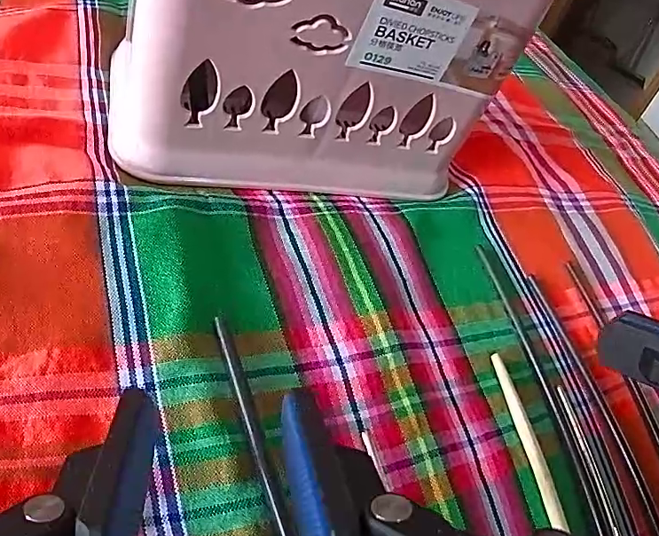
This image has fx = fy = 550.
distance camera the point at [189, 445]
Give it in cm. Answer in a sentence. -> The depth is 13.2 centimeters.
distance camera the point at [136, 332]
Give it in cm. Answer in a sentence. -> The depth is 14.5 centimeters.
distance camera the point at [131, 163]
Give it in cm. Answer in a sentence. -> The depth is 18.0 centimeters.
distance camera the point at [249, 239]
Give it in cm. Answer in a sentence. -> The depth is 18.0 centimeters.
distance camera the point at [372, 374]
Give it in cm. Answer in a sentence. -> The depth is 16.6 centimeters.
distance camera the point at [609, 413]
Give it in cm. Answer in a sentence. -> The depth is 19.5 centimeters.
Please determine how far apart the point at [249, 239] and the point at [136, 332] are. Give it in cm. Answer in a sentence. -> The distance is about 5.3 centimeters.
